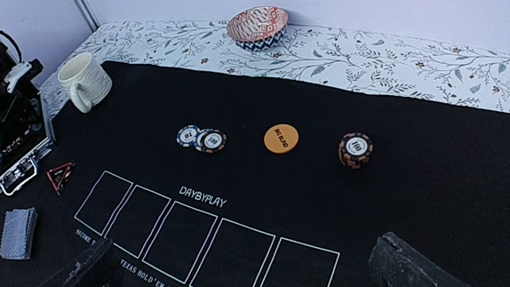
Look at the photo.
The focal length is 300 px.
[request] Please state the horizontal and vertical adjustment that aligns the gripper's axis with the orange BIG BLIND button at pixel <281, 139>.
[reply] right 5.4 cm, down 13.6 cm
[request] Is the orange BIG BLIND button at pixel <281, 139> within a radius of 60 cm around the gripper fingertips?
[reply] yes
